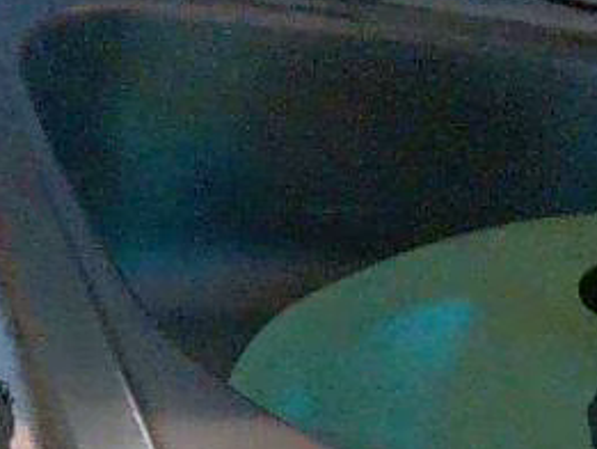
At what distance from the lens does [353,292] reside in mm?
375

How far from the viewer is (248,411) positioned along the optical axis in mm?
224

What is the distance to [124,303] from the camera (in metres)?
0.248

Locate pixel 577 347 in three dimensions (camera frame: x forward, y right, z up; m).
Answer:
(0.311, 0.091, -0.041)

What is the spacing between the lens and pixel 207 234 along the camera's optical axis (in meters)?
0.547

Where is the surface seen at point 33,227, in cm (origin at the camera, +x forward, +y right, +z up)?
(26.9, -7.8, -0.1)

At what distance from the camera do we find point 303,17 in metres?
0.531

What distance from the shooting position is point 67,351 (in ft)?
0.726

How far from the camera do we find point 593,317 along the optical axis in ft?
1.051

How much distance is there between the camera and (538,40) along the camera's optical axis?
24.49 inches

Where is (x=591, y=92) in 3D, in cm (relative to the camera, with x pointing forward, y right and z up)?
(62.1, 18.5, 8.1)

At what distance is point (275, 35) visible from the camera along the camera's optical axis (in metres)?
0.518
